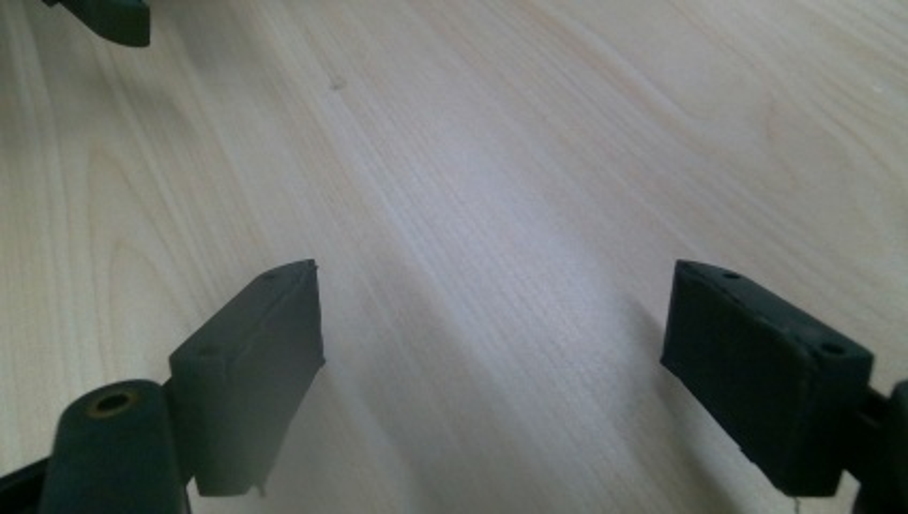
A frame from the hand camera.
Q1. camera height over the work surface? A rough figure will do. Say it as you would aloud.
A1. One hundred twelve millimetres.

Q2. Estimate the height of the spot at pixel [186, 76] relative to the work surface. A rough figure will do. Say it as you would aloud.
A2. Zero millimetres.

